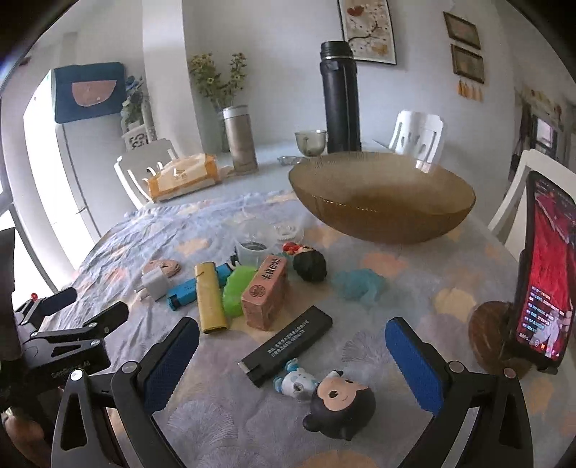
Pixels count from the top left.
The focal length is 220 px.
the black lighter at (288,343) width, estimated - 2.4 cm.
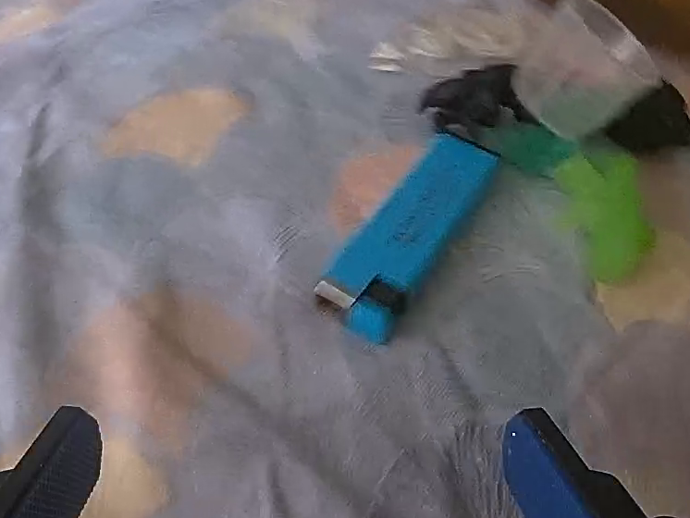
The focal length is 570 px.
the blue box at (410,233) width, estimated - 2.3 cm.
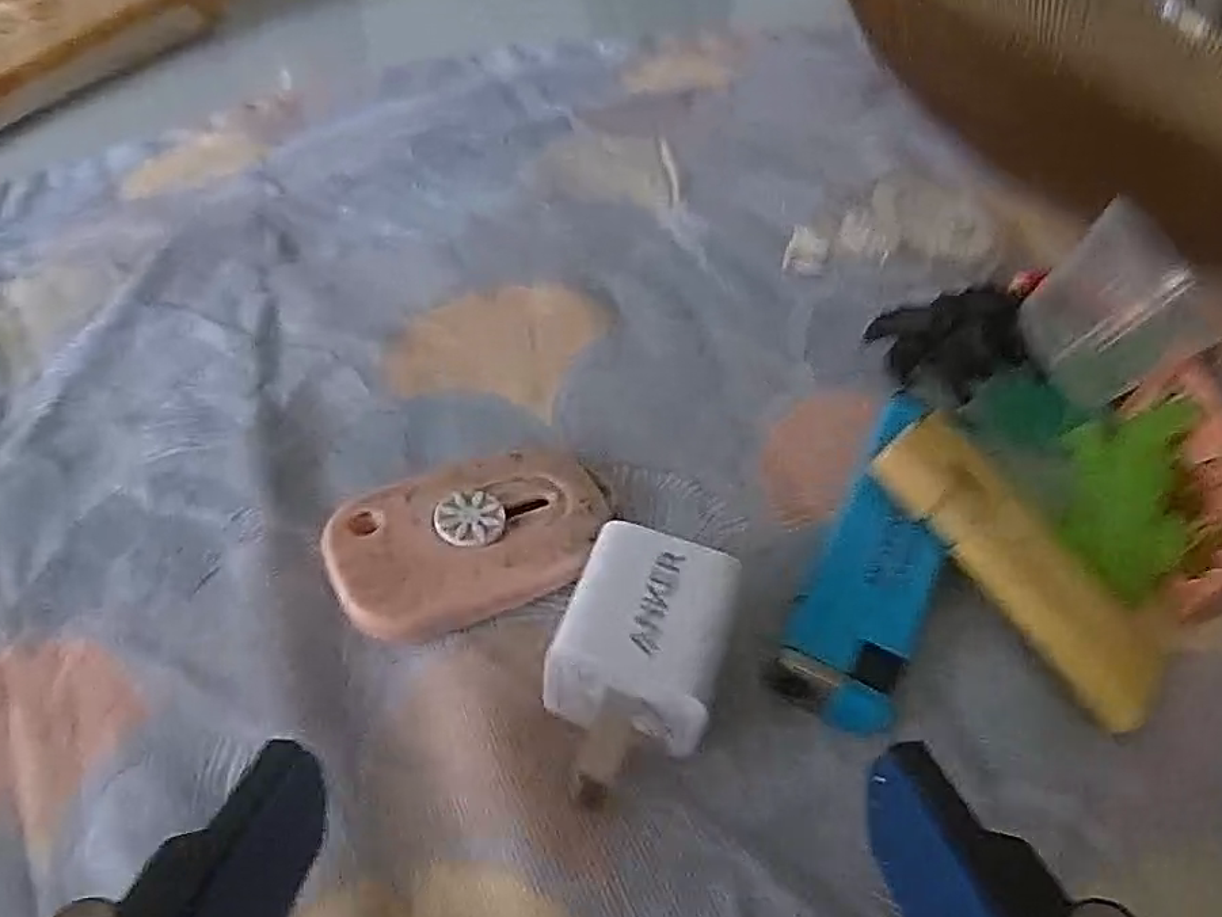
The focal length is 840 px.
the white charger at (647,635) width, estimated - 2.6 cm.
